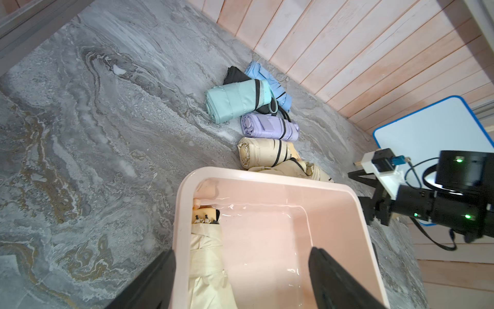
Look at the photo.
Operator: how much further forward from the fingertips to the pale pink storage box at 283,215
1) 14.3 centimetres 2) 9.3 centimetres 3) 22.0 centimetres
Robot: 3
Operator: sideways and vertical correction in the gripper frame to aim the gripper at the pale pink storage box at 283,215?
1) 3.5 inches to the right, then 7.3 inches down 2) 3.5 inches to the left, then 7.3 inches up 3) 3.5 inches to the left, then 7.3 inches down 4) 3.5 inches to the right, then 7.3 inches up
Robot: 1
